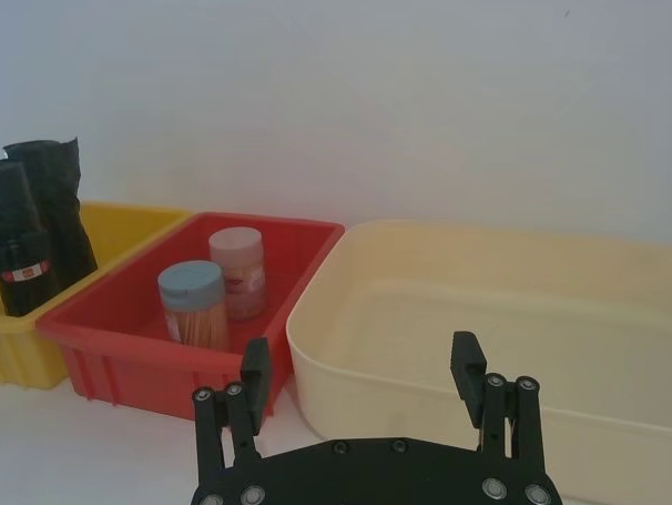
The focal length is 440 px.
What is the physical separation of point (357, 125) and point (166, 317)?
28.6 centimetres

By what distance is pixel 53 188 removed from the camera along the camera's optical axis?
0.42m

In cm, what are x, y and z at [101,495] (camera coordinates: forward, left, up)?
(27.3, 14.7, -15.2)

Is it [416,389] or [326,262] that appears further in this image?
[326,262]

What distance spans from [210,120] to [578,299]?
0.46m

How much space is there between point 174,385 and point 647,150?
47.1 cm

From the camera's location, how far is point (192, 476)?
0.934 ft

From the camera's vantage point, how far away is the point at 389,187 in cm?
50.5

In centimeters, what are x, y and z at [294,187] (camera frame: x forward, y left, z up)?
(53.9, 5.1, 8.1)

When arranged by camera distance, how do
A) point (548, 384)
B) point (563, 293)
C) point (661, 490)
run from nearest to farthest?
1. point (661, 490)
2. point (548, 384)
3. point (563, 293)

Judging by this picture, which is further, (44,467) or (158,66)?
(158,66)

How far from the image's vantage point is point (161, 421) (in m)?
0.32

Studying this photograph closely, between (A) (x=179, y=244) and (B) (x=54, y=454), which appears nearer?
(B) (x=54, y=454)

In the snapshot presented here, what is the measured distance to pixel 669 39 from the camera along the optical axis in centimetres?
37.4

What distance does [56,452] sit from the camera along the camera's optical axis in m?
0.30

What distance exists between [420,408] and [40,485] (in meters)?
0.25

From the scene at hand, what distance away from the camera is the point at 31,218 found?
354mm

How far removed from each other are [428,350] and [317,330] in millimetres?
106

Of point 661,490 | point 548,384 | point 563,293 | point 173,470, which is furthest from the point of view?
point 563,293

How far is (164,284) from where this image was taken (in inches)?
12.98

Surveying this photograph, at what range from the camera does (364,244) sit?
1.540ft

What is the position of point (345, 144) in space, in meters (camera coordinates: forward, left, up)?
(0.498, -0.011, 0.123)

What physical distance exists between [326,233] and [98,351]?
0.25 m
